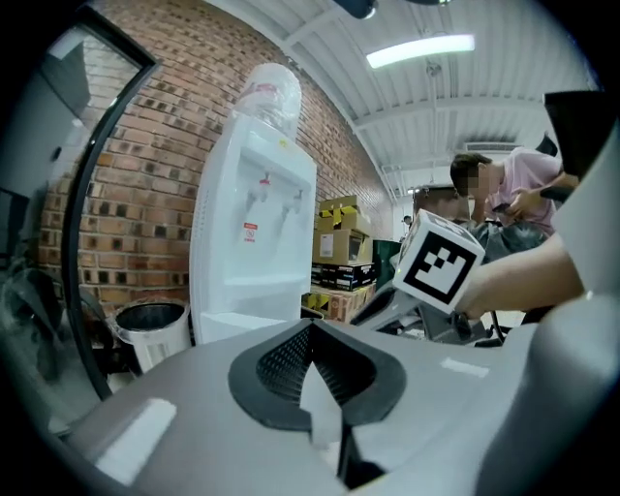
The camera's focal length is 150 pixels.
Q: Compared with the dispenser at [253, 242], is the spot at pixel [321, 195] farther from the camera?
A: Yes.
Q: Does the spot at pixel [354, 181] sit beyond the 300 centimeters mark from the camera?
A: No.
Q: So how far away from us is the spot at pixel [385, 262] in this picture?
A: About 138 centimeters.
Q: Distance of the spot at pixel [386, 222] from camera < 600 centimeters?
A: Yes.
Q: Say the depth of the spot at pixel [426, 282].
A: About 11 centimeters.
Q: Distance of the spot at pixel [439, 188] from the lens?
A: About 83 centimeters.
